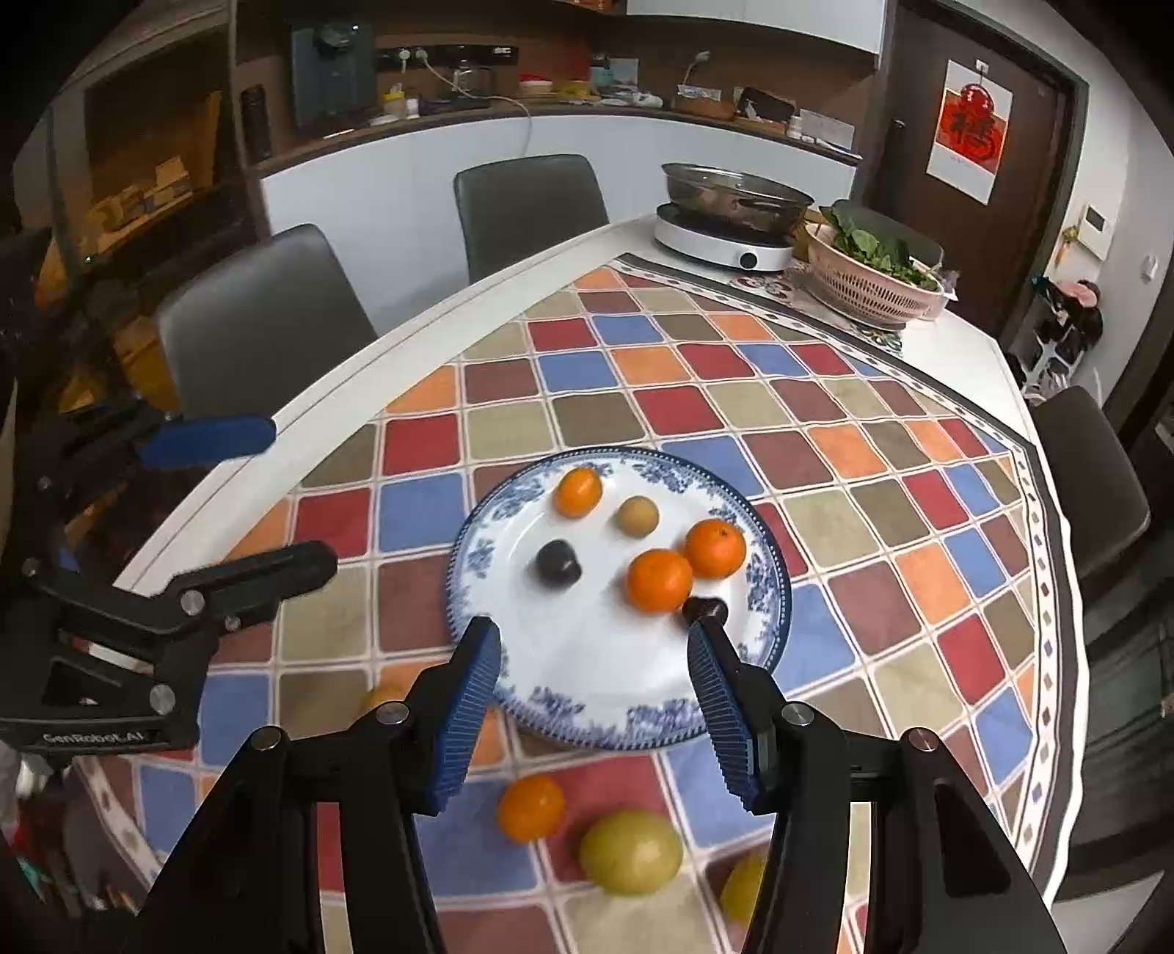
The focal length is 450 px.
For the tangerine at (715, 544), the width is 4.0 cm.
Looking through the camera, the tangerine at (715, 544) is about 27.2 cm away.
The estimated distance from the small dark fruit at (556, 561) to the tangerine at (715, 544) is 9.8 cm.
